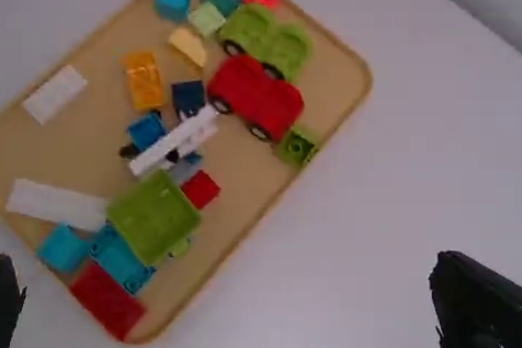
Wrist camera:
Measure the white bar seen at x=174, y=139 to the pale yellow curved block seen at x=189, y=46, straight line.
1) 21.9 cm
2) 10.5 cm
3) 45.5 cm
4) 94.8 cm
2) 10.5 cm
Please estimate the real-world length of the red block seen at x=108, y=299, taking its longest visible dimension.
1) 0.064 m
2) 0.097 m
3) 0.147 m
1) 0.064 m
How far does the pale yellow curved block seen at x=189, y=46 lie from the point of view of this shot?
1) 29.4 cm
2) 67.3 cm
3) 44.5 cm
3) 44.5 cm
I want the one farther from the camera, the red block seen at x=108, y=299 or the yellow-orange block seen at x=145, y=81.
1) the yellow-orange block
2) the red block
1) the yellow-orange block
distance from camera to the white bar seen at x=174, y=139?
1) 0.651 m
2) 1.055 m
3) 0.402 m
3) 0.402 m
